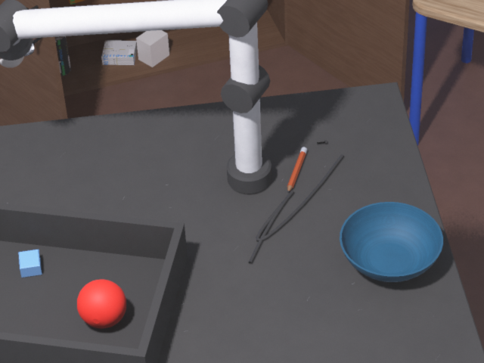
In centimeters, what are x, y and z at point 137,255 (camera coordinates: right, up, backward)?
(-16.1, -11.5, -220.7)

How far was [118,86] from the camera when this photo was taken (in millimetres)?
3941

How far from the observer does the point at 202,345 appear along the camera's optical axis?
2.08 meters

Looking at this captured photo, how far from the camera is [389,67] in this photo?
3.71 m

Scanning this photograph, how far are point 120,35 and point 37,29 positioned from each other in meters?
1.98

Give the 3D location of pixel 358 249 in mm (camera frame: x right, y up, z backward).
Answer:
(179, -103, -2193)

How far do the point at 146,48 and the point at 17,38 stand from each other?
71.67 inches

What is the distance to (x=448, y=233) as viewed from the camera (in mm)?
3499

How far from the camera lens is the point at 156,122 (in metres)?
2.44

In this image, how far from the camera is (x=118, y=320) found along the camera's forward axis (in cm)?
208.1

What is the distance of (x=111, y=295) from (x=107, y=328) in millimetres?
67

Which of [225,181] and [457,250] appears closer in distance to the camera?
[225,181]

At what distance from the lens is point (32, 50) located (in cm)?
242.9

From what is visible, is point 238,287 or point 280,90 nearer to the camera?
point 238,287

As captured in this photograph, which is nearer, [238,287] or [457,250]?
[238,287]

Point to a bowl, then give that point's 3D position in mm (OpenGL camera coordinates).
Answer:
[391, 241], at (230, -93, -2210)

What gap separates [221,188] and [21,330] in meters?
0.41

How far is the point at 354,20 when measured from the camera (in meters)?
3.73

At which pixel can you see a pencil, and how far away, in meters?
[296, 169], 2.326 meters
